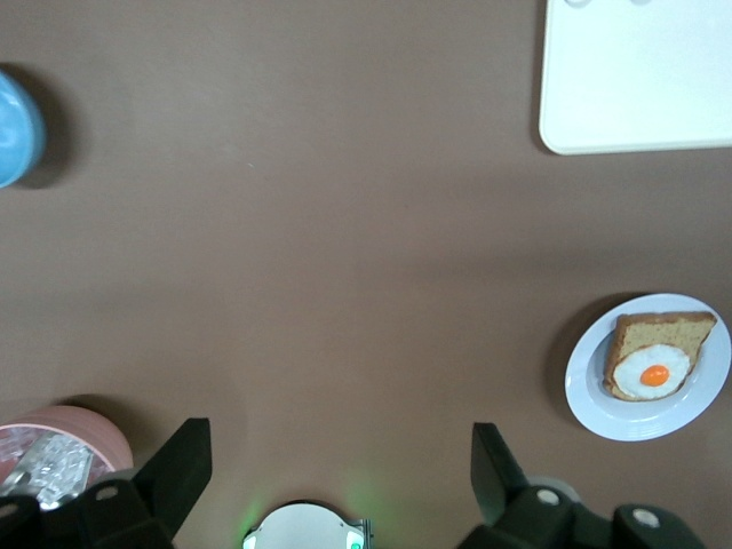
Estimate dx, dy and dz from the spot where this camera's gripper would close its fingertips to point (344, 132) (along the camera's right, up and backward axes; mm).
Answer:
(-18, 233, -348)

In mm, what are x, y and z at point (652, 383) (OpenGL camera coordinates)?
(373, -137, -579)

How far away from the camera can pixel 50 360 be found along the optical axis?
59.2 cm

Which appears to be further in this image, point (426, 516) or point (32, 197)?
point (426, 516)

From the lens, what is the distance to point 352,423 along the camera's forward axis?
63.4cm

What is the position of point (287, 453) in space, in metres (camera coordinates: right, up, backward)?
(-0.120, -0.255, -0.648)

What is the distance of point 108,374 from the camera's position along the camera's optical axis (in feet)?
1.972

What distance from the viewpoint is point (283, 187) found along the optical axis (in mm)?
530

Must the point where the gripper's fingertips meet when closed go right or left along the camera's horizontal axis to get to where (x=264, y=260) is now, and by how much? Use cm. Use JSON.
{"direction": "left", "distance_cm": 12.1}

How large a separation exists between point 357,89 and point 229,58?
0.474ft

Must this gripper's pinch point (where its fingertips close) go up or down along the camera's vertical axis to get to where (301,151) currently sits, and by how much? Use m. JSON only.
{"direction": "up", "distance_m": 0.212}

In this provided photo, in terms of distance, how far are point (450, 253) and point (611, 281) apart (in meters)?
0.218

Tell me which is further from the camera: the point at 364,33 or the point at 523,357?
the point at 523,357

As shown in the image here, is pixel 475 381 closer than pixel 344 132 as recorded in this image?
No

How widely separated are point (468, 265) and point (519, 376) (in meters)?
0.182

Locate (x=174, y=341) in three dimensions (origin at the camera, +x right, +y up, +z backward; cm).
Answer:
(-26.0, -8.3, -58.8)

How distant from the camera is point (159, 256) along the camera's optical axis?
21.74 inches

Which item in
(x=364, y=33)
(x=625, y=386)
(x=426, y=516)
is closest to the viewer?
(x=364, y=33)

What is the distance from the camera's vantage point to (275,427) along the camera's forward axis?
2.077 ft

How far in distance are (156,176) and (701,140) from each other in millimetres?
649

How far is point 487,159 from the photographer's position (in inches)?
20.68

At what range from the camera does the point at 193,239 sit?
547 millimetres

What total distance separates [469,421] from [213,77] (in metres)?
0.555

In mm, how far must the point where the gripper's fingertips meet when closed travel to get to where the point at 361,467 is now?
539

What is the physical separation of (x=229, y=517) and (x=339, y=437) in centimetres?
22.6

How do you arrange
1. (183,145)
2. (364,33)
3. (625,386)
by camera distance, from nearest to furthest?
(364,33) < (183,145) < (625,386)

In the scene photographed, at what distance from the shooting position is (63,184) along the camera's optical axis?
0.523m
